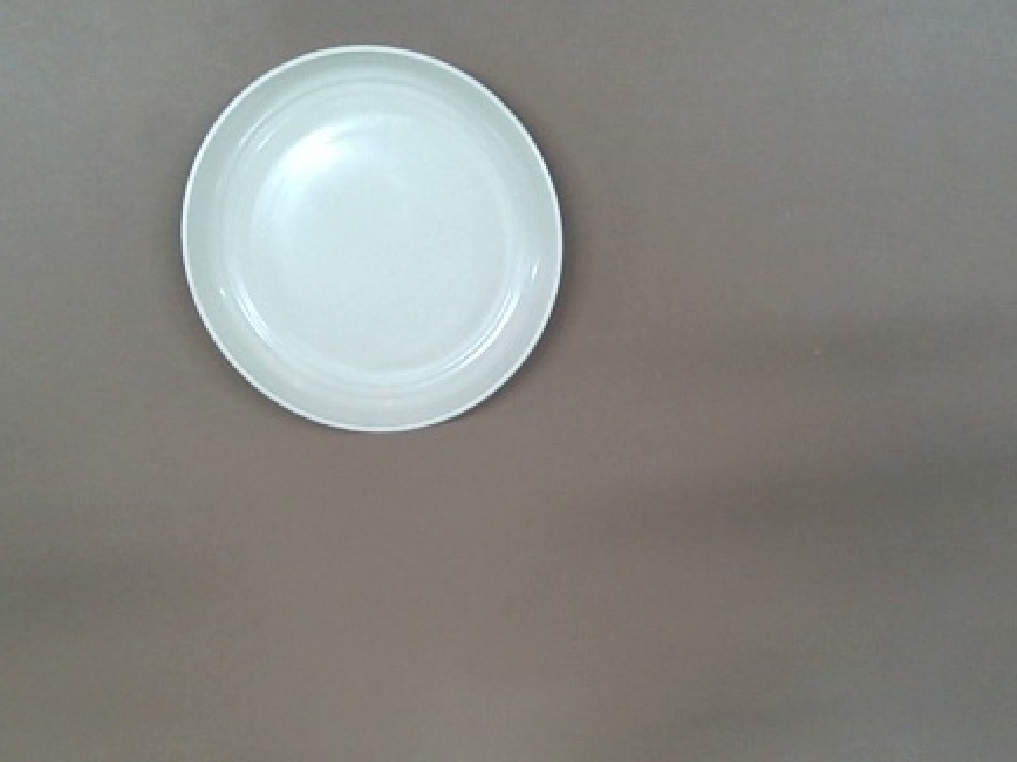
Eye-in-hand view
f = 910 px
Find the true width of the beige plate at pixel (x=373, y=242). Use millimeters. About 200 millimeters, judging by the image.
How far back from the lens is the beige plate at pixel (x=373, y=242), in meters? Estimated at 0.493 meters.
